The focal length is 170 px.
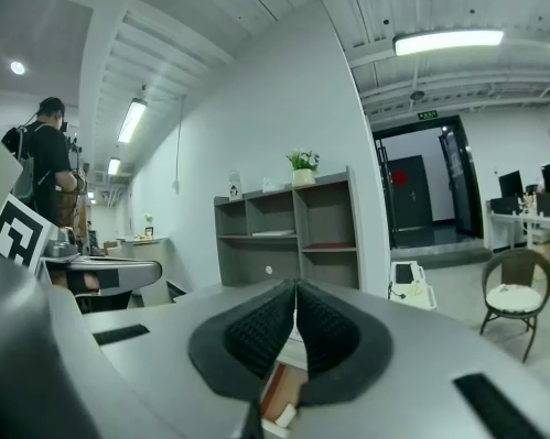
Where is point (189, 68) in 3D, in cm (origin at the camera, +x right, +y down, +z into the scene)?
(-101.6, -161.8, 132.2)

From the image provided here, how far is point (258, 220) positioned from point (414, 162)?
143.66 inches

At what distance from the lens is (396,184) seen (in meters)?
2.920

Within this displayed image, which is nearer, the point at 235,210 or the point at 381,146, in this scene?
the point at 235,210

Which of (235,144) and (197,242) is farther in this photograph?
(197,242)

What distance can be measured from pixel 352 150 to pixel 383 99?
1.976 meters

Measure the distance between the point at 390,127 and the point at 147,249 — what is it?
4.005m

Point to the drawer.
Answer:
(272,390)

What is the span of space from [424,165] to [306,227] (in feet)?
11.698

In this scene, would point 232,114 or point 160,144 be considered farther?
point 160,144

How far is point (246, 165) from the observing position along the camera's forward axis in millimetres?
1037

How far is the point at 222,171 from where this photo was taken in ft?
3.934

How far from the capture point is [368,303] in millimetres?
73

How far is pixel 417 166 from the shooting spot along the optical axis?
2.611 metres

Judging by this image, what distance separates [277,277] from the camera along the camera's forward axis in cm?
93.6

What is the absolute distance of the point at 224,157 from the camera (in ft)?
3.869

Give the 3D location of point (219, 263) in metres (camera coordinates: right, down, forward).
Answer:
(-0.354, 0.284, 1.050)

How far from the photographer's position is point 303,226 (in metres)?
0.740
